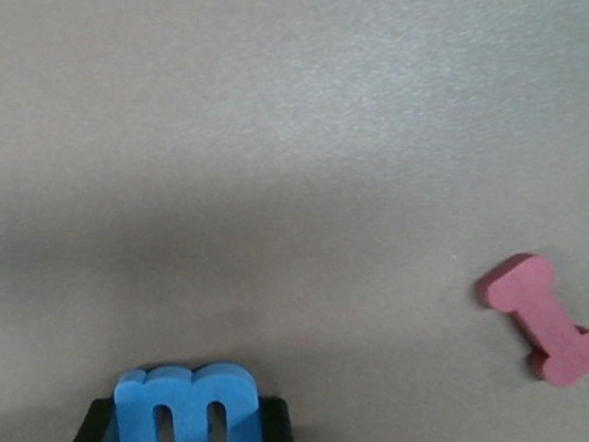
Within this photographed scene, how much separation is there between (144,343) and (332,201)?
62 mm

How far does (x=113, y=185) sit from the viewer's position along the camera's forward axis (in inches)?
5.87

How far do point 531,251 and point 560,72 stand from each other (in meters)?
0.04

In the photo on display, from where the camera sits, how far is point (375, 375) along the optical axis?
0.16 metres

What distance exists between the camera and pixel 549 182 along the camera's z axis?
0.16 m

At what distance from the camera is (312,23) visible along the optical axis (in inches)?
5.85

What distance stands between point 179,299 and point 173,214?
22 millimetres

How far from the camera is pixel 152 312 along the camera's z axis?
15.2 centimetres

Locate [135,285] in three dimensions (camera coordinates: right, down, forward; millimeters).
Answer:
(-42, 17, 152)

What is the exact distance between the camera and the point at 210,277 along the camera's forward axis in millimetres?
153

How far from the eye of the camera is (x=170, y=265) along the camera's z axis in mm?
152

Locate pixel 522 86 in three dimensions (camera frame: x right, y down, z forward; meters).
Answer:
(0.056, -0.034, 0.153)

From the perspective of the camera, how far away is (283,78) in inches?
5.89

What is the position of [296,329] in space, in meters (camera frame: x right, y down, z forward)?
(0.000, 0.028, 0.155)

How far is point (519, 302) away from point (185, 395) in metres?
0.09

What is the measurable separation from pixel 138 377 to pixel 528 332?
99 mm

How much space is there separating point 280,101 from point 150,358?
7.5cm

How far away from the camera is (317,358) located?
15.6 cm
